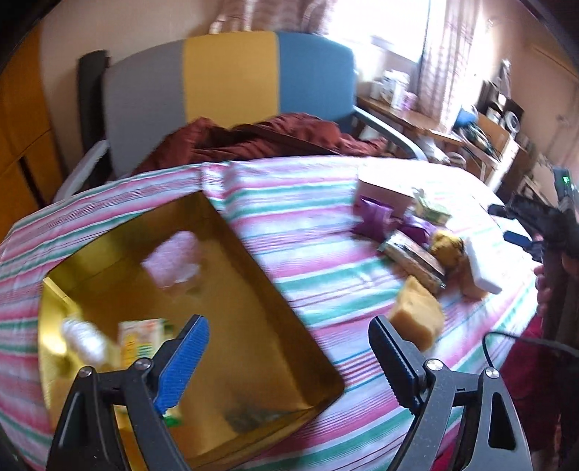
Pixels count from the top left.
viewer distance to the gold tray at (287, 309) - 0.178 m
farther item, the yellow sponge at (417, 317) vs the surface at (412, 114) - the surface at (412, 114)
the surface at (223, 188) depth value - 0.380 m
the surface at (115, 306) depth (from camera) - 0.201 m
the surface at (295, 417) depth - 0.146 m
